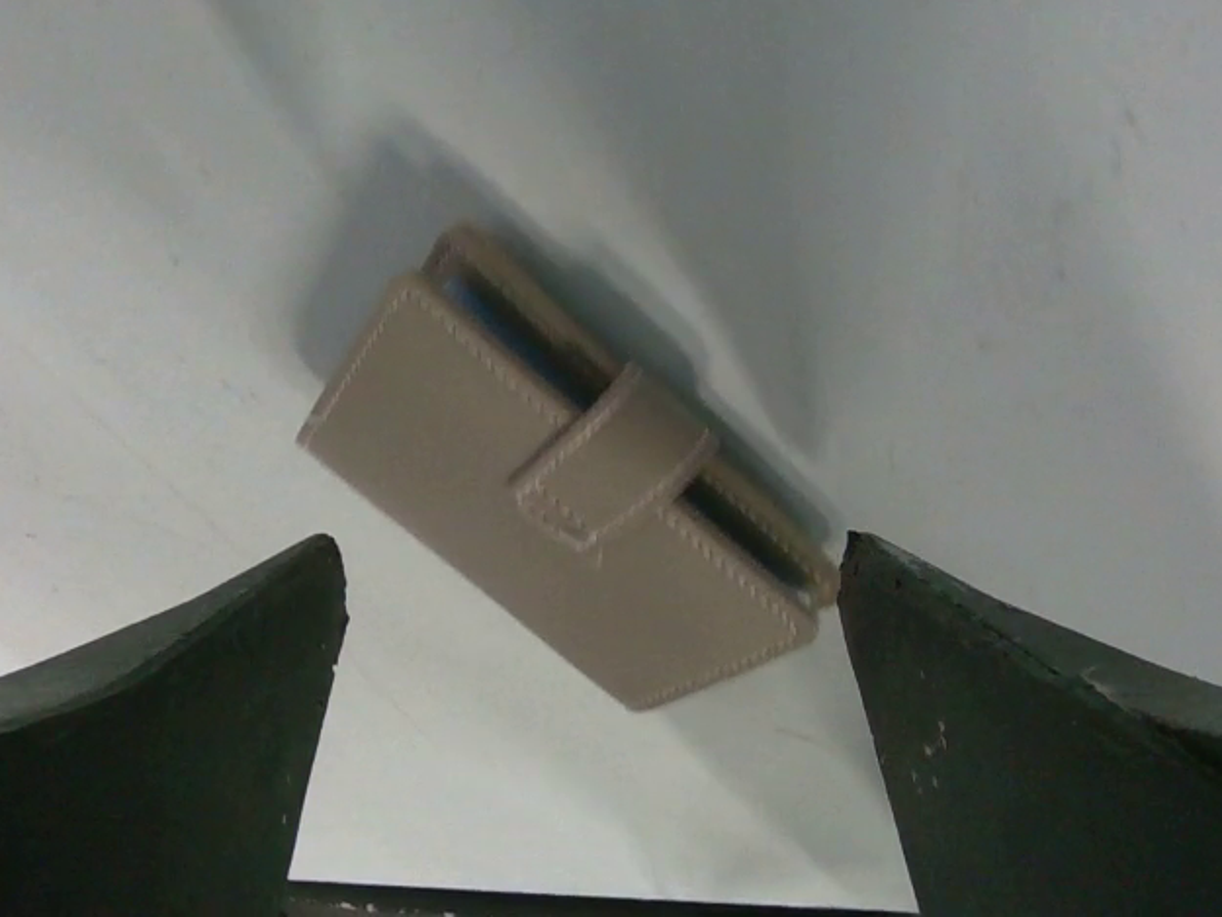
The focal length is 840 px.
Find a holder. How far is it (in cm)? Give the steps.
Position in the image: (569, 491)
Edges: (370, 321), (773, 656)
Span in the image = sqrt((773 - 370)^2 + (656 - 321)^2) = 524 px
Actual span: about 10.2 cm
Distance from the camera = focal length * actual span / span in the image = 840 * 10.2 / 524 = 16.4 cm
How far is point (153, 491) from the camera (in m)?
0.27
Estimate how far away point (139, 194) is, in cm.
19.0
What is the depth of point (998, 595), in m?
0.16
